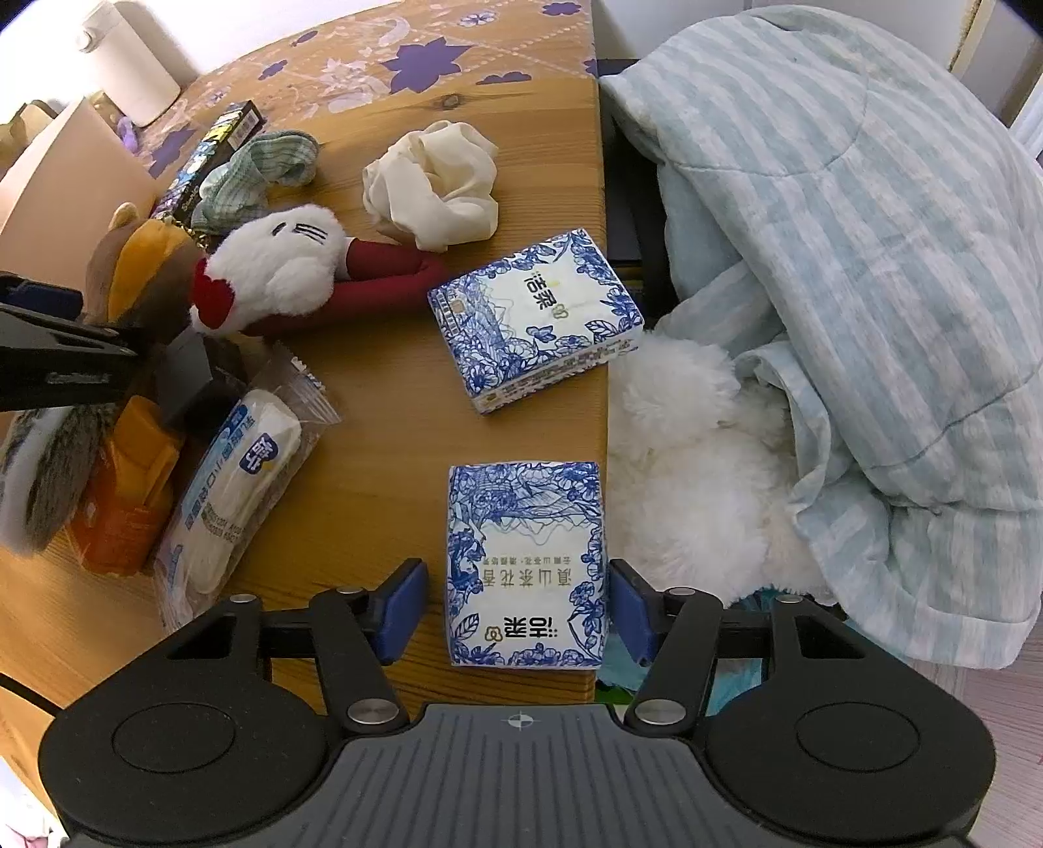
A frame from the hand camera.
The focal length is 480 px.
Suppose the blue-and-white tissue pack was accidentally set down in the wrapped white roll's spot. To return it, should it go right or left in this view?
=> right
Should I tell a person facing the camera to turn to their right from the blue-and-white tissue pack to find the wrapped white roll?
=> yes
